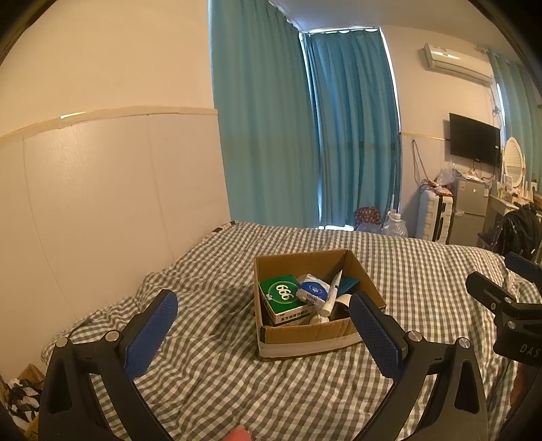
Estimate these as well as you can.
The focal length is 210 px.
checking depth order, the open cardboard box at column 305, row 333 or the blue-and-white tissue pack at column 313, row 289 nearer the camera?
I'd say the open cardboard box.
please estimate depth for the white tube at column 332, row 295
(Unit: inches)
Estimated at 14 inches.
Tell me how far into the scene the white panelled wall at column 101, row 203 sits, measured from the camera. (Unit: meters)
Around 0.40 meters.
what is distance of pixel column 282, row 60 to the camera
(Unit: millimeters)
1244 millimeters, roughly.
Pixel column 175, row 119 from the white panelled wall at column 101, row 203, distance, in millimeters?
Somewhere around 360 millimeters.
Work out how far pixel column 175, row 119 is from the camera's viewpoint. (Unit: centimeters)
Looks like 57 centimeters.
